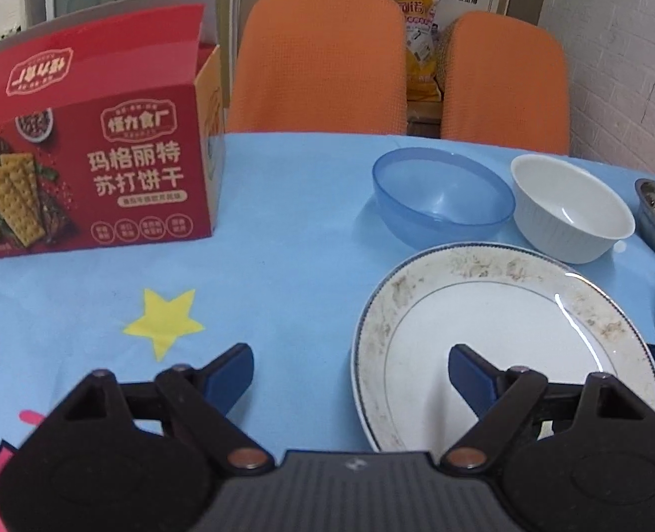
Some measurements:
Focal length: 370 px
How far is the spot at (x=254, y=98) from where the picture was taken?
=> 69.6 centimetres
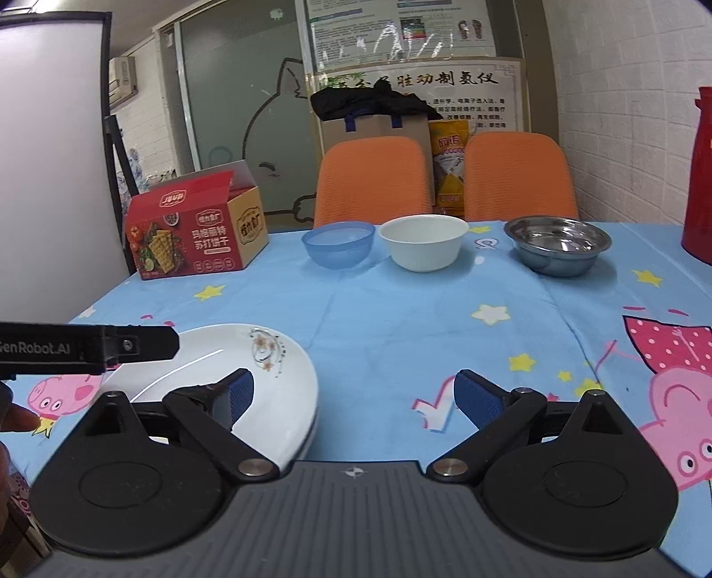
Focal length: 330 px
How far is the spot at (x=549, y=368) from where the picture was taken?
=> 22.1 centimetres
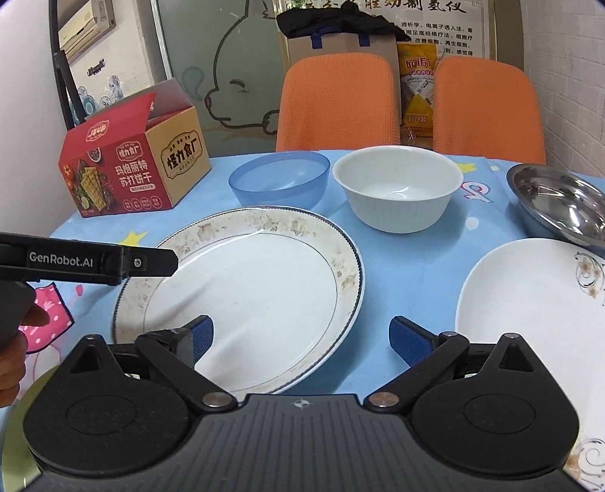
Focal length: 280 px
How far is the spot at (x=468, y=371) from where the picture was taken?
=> 7.7 centimetres
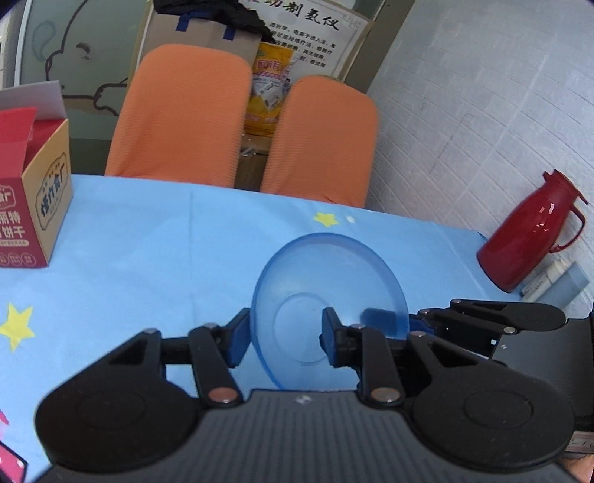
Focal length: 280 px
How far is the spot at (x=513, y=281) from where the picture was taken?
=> 49.1 centimetres
